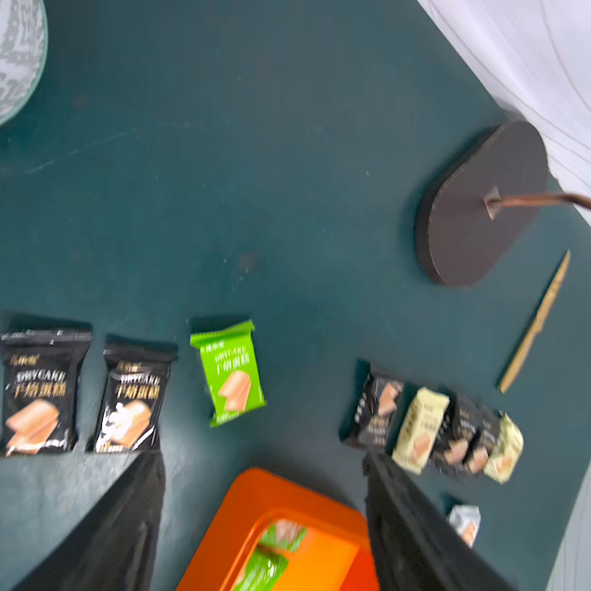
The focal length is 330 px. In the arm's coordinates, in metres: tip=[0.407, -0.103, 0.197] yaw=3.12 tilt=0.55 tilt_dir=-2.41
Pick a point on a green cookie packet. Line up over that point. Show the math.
Green cookie packet: pixel (284, 534)
Where the gripper would land: (170, 333)
Gap right in the image: about 0.091 m
Gap up in the image: about -0.178 m
Image right, in the arm's axes = (cos(yaw), sin(yaw)) = (cos(3.12), sin(3.12)) = (-1.000, 0.022)
Image up, in the arm's axes = (-sin(yaw), cos(yaw)) = (-0.022, -1.000)
Move = gap right * image right + gap up * image up = 0.091 * (-1.000, 0.022) + (-0.178) * (-0.022, -1.000) = (-0.087, 0.180) m
Target = tip + move = (0.407, -0.103) + (-0.087, 0.180) = (0.320, 0.077) m
Length of the move = sqrt((-0.087)^2 + 0.180^2) = 0.200 m
Lined up before moving (within 0.02 m)? 0.200 >= 0.02, so no
